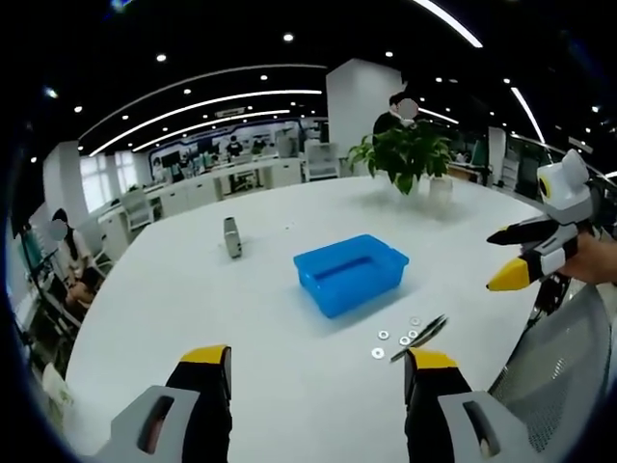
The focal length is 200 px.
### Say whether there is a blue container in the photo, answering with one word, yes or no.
Yes

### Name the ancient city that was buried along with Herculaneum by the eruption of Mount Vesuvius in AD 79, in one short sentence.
The city was Pompeii.

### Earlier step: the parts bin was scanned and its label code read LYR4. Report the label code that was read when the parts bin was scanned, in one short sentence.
The label code read LYR4.

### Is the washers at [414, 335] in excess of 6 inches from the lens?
yes

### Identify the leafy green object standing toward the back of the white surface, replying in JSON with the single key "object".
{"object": "plant"}

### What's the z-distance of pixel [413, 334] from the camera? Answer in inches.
10.0 inches

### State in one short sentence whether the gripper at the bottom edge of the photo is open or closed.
The gripper is open.

